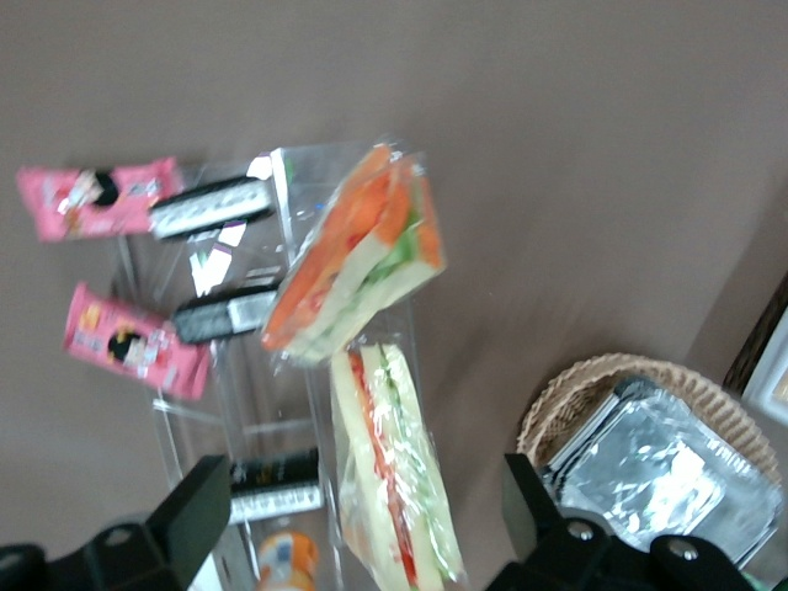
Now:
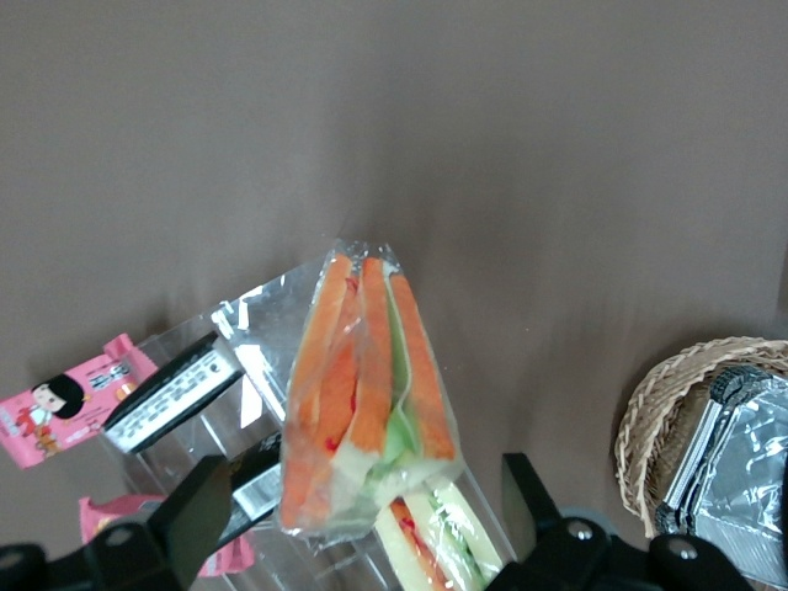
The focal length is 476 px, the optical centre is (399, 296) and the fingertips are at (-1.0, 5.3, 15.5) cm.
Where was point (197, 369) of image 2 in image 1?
[239, 192]
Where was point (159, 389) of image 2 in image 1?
[204, 197]
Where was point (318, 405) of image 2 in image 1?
[355, 207]
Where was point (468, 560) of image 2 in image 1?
[397, 408]
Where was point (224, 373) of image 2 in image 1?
[259, 203]
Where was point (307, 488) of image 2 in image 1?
[311, 284]
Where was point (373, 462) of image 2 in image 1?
[381, 257]
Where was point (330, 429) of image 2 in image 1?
[357, 227]
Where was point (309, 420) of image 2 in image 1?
[346, 216]
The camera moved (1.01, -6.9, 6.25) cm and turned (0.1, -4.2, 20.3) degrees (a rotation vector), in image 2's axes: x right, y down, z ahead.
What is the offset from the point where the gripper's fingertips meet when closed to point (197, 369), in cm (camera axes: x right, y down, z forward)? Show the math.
Match in image 1: (239, 192)
Lens distortion: small
With the camera's turn undone = (239, 192) rotated by (-0.1, 4.2, -20.3) degrees = (251, 250)
Disparity in y = 250 − 369 = -119 px
Pixels from centre = 250 − 296 = -46 px
Depth = (focal length × move down − pixels from centre × move ahead) ÷ disparity = (476 × (-6.9) − (-46) × 6.25) ÷ (-119) = (-3284.4 − (-287.5)) ÷ (-119) = -2996.9 ÷ (-119) = 25.2 cm
Right of the camera = (x − centre x) × depth ÷ focal length = (197 − 399) × 25.2 ÷ 476 = -10.7 cm
Down from the camera = (y − centre y) × depth ÷ focal length = (369 − 296) × 25.2 ÷ 476 = 3.9 cm
From the fingertips = (right, down, depth) − fingertips = (-10.7, 3.9, 25.2) − (-1.0, 5.3, 15.5) = (-9.7, -1.4, 9.7) cm
Between the fingers? no
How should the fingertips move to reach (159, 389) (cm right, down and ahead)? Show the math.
Match in image 1: (204, 197)
Lens distortion: small
With the camera's turn undone = (204, 197) rotated by (-0.1, 4.2, -20.3) degrees = (222, 266)
Disparity in y = 266 − 389 = -123 px
Pixels from centre = 266 − 296 = -30 px
Depth = (focal length × move down − pixels from centre × move ahead) ÷ disparity = (476 × (-6.9) − (-30) × 6.25) ÷ (-123) = (-3284.4 − (-187.5)) ÷ (-123) = -3096.9 ÷ (-123) = 25.2 cm
Right of the camera ≈ -12.9 cm
Down from the camera ≈ 5.0 cm
From the fingertips = (right, down, depth) − fingertips = (-12.9, 5.0, 25.2) − (-1.0, 5.3, 15.5) = (-11.9, -0.3, 9.7) cm
Between the fingers? no
